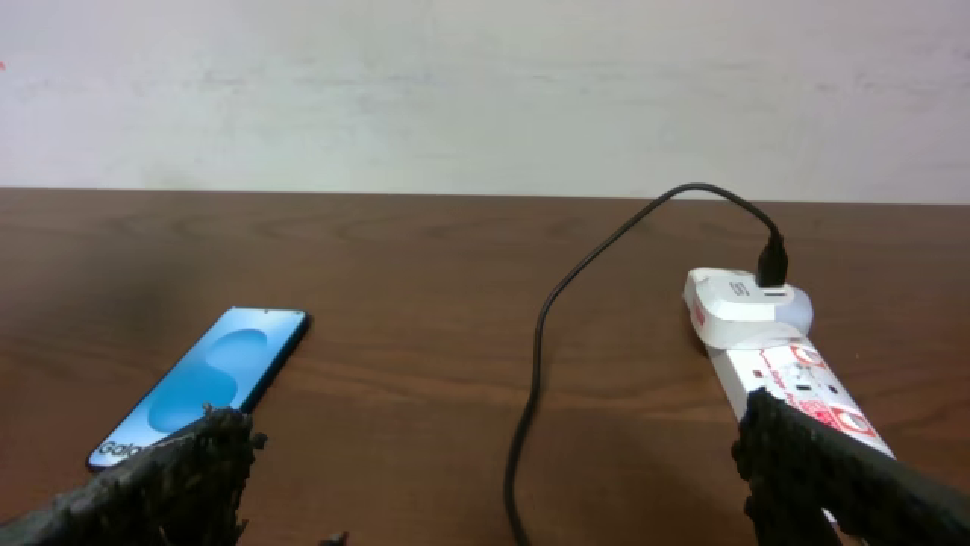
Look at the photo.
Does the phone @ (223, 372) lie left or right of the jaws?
The phone @ (223, 372)? left.
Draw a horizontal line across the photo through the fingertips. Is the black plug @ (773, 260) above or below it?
In the photo, the black plug @ (773, 260) is above the fingertips.
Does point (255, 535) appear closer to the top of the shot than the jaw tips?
No.
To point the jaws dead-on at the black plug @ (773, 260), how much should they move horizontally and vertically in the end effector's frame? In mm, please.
The gripper should go 193 millimeters to the right and 57 millimeters down.
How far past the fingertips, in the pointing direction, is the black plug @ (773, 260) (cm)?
The black plug @ (773, 260): 22.9 centimeters.
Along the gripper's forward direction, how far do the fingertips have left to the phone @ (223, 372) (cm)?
Close to 21.1 centimeters.
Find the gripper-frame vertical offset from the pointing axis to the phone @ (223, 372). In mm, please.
In the gripper's frame, the vertical correction needed to align with the phone @ (223, 372) is 137 millimeters down.
